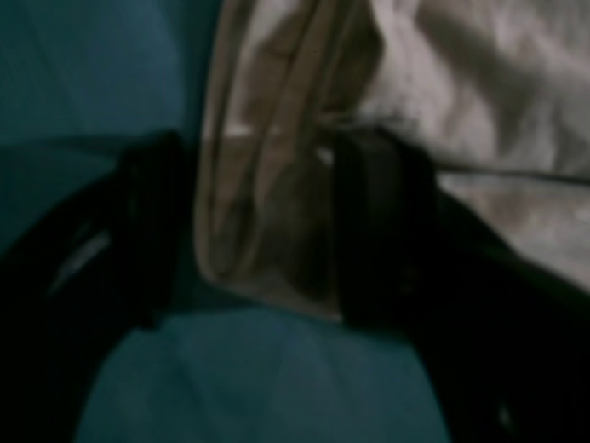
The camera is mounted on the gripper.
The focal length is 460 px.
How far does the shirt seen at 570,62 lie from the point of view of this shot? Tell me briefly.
Around 12.7 cm.
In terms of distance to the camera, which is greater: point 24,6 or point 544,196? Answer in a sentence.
Point 544,196 sits farther back.
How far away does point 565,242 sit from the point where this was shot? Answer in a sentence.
It's 13.8 cm away.
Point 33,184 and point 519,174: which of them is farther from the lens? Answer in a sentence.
I think point 519,174.
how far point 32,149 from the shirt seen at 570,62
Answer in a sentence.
They're about 14.1 cm apart.
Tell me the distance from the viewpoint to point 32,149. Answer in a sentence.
The camera is 10.6 cm from point 32,149.
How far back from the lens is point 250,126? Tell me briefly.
11.6 cm from the camera.
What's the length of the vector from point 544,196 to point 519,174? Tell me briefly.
Roughly 1.1 cm in a straight line.
